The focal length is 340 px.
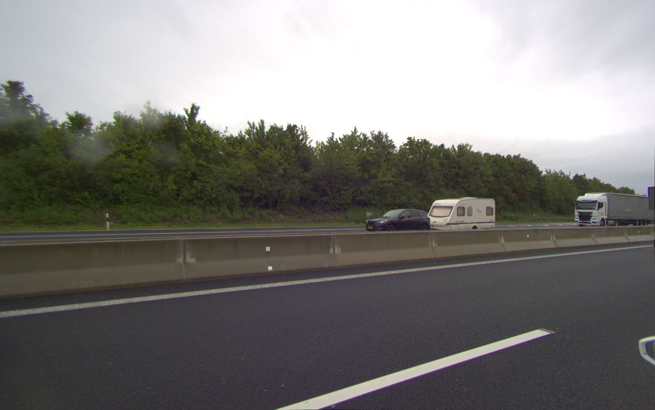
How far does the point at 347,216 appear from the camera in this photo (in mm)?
38117

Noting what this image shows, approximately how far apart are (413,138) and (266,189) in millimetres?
29135

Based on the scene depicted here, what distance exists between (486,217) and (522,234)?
40.8 ft

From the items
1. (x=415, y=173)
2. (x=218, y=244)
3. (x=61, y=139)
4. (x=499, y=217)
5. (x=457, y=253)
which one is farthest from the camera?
(x=415, y=173)

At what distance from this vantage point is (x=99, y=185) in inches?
1036

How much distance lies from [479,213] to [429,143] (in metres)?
31.3

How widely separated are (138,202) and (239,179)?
8.81 m

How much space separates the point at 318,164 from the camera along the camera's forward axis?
3833cm

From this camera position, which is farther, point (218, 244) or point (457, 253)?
point (457, 253)

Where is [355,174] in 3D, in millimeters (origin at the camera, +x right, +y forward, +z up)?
(3039, 40334, 3841)

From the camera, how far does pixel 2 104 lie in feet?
82.7

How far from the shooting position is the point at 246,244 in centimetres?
735

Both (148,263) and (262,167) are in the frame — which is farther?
(262,167)

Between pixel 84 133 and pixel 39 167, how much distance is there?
6.19 meters

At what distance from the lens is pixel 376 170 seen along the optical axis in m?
45.0

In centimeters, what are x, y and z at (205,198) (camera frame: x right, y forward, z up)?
(-1140, 3071, 80)

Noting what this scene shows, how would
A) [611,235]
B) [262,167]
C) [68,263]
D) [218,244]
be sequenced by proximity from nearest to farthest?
[68,263] < [218,244] < [611,235] < [262,167]

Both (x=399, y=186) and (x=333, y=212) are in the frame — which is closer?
(x=333, y=212)

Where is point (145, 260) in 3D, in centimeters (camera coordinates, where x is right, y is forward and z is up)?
(-348, 634, -95)

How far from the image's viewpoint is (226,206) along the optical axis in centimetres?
3120

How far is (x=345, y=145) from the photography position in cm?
4152

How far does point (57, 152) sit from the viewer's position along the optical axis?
2707 cm

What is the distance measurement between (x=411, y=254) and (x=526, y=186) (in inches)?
2603
